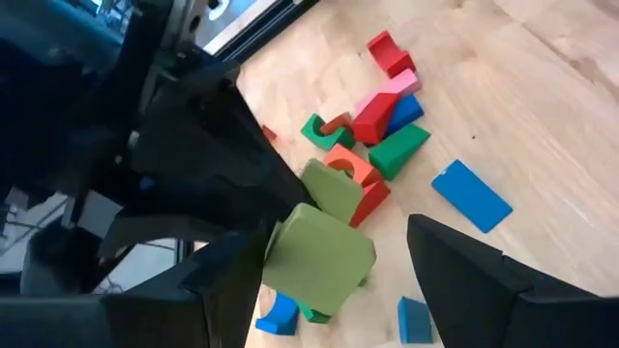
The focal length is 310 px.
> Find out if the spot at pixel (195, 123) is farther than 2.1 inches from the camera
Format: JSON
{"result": true}
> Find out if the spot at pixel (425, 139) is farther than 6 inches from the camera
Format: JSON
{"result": true}
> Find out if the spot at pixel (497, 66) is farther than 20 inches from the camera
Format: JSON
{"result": false}
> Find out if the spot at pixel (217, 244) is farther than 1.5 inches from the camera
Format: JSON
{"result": true}
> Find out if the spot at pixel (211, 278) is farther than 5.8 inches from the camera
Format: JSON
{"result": false}
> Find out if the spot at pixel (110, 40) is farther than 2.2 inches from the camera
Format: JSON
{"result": true}
